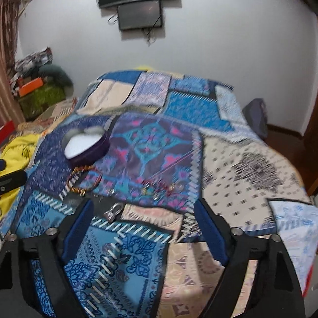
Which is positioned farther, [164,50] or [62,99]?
[62,99]

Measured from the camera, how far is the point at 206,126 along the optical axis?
45.3 centimetres

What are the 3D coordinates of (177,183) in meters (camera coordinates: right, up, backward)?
(0.032, -0.040, -0.249)

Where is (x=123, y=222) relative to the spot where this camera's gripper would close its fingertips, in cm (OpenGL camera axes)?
(-3.3, -4.6, -5.9)

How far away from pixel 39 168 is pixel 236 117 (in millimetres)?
684

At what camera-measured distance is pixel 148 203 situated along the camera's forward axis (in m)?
0.215

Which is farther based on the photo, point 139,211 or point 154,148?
point 154,148

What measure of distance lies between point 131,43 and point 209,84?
980mm

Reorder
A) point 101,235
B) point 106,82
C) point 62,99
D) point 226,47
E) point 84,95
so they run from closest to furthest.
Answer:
point 101,235 → point 84,95 → point 106,82 → point 226,47 → point 62,99

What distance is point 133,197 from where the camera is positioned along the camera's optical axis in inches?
8.80

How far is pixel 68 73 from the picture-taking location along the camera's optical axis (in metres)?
1.330

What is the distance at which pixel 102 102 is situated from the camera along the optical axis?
1.914 feet

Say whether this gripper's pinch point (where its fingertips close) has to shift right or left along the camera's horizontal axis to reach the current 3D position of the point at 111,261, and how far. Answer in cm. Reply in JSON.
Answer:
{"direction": "left", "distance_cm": 3.8}

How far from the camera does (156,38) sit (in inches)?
41.76

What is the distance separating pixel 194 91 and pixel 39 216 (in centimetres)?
71.4

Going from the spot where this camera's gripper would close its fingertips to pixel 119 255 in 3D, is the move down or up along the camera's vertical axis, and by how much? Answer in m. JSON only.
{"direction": "down", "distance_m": 0.073}

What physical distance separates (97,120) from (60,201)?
0.223 metres

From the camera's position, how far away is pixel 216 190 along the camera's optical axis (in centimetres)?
22.5

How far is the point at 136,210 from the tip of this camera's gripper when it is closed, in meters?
0.086

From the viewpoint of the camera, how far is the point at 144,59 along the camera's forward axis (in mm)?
1226

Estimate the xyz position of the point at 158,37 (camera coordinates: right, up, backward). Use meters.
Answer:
(0.029, 1.109, -1.054)

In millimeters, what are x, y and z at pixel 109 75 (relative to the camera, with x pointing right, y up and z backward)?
(-257, 459, -700)

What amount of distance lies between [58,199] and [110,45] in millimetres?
1538

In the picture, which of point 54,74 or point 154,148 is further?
point 54,74

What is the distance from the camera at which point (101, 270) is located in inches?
4.96

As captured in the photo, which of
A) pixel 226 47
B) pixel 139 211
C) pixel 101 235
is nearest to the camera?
pixel 101 235

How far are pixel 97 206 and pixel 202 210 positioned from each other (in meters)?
0.165
